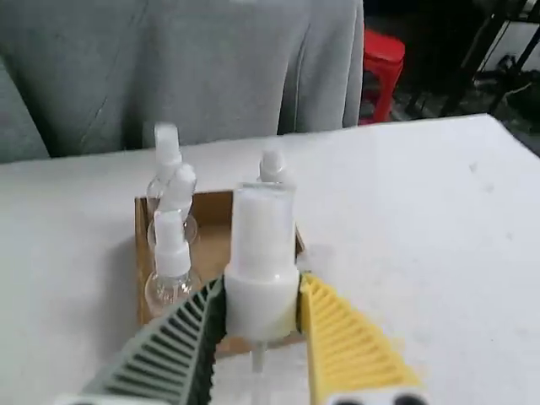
**Question:** How do the spot at pixel (268, 263) and the box located at (139, 253) compare, which is closer to the camera?
**Answer:** the spot at pixel (268, 263)

**Question:** distance from camera to the spot at pixel (59, 301)? Report lengths in cm.
**Answer:** about 35.3 centimeters

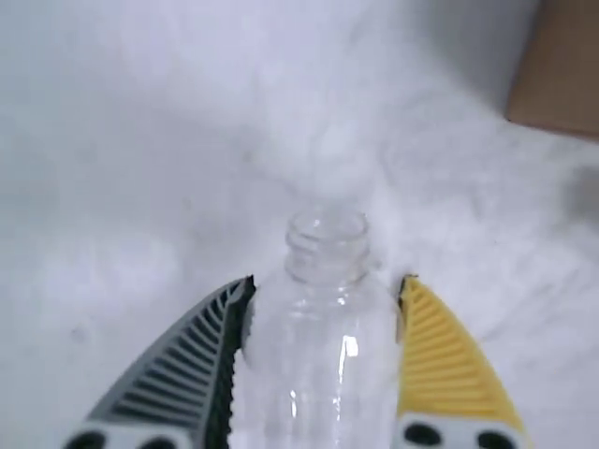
**Question:** How do the uncapped bottle located at (323, 347) and the spot at pixel (510, 353) compare, which is closer to the camera?
**Answer:** the uncapped bottle located at (323, 347)

**Question:** distance from camera to the spot at pixel (243, 210)? Report lengths in cm.
**Answer:** about 13.9 centimeters

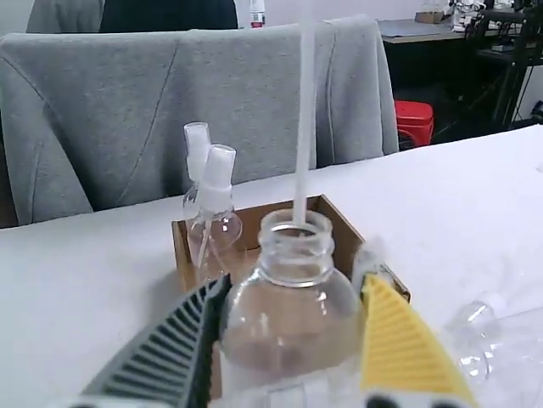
**Question:** How do the open bottle located at (291, 327) and the spot at pixel (260, 128) compare, which is closer to the camera?
**Answer:** the open bottle located at (291, 327)

**Question:** distance from camera to the spot at pixel (209, 179)? Report lengths in cm.
**Answer:** about 26.3 centimeters

